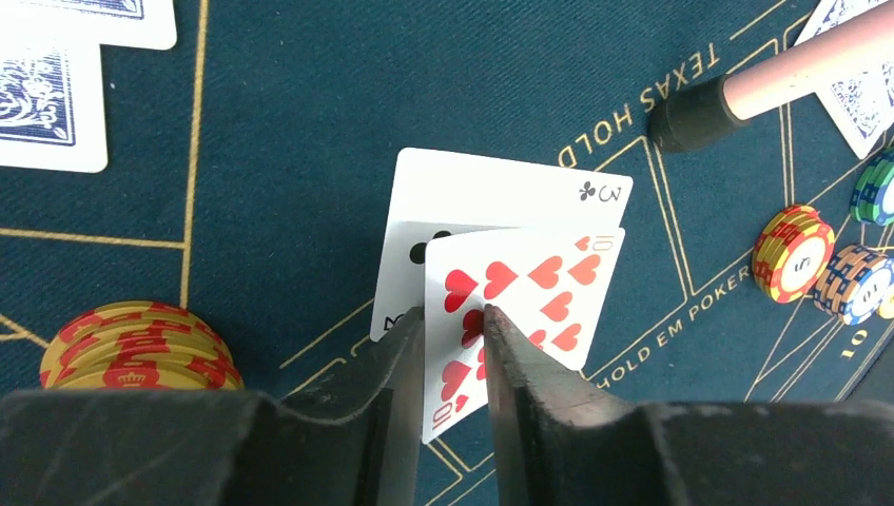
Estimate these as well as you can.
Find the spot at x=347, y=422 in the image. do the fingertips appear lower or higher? Higher.
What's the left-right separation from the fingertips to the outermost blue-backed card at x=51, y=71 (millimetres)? Left 78 mm.
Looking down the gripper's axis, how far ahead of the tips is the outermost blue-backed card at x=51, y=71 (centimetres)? Around 0.6 cm.
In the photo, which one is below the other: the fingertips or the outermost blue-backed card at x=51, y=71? The fingertips.
